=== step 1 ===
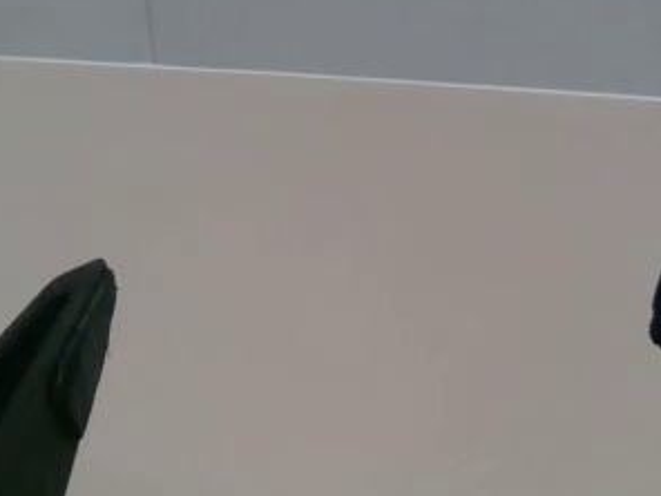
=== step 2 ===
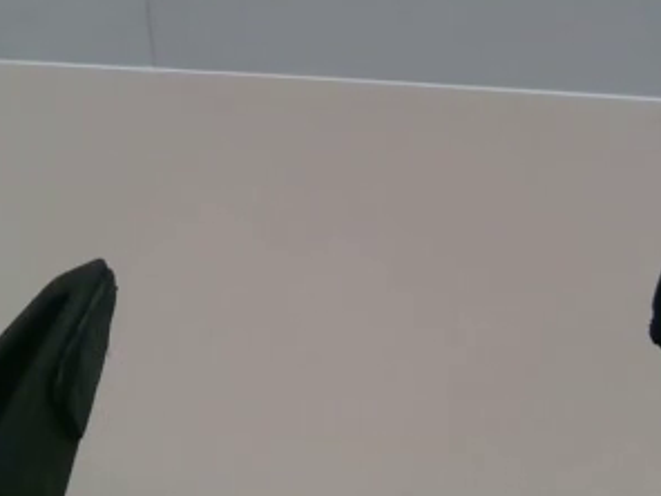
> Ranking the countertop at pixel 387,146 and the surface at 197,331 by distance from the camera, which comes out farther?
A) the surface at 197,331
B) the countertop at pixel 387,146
B
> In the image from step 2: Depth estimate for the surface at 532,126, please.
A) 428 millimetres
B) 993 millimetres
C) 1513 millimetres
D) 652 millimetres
D
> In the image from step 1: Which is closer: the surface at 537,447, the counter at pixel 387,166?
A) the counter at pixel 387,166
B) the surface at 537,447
B
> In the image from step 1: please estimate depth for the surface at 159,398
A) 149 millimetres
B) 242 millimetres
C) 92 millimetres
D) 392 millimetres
D
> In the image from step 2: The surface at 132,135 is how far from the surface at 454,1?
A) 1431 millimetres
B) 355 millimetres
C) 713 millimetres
B
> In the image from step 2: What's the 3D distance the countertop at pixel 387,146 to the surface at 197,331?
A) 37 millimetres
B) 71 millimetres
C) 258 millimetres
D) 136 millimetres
C
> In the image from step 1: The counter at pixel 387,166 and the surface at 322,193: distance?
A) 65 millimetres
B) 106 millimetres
A
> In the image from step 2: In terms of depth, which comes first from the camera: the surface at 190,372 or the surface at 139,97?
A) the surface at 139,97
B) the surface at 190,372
B
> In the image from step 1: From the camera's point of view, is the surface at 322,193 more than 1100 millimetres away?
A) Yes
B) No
B
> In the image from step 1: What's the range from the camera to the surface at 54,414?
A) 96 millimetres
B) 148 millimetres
A
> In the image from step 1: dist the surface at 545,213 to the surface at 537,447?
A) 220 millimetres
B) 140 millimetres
A
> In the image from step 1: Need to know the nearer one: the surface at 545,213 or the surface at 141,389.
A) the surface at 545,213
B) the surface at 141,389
B
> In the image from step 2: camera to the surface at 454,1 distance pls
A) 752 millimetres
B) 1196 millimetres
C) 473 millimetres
A
